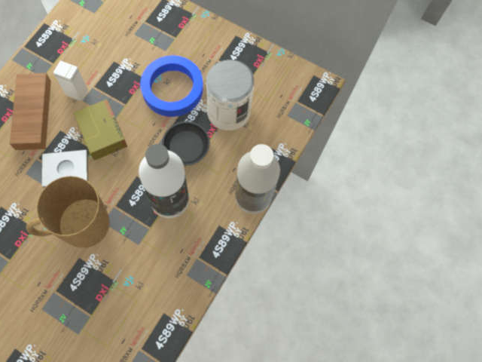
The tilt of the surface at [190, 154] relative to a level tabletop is 0 deg.
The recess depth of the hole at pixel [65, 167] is 0.8 centimetres.
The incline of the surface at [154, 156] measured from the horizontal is 0 deg.
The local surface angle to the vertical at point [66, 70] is 90 deg.
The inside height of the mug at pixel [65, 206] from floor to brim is 9.7 centimetres.
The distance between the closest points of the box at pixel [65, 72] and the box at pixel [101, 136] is 3.2 centimetres.
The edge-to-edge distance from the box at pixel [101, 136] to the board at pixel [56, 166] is 0.5 centimetres.
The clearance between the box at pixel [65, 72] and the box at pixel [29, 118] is 2.9 centimetres.
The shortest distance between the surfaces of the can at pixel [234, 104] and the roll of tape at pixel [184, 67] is 1.8 centimetres.
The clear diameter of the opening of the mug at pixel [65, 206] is 8.7 centimetres.
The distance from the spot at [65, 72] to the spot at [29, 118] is 10.2 centimetres.
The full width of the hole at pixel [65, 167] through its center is 2.9 centimetres.
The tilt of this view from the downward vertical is 20 deg.
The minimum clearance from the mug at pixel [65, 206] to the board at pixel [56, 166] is 2.6 centimetres.
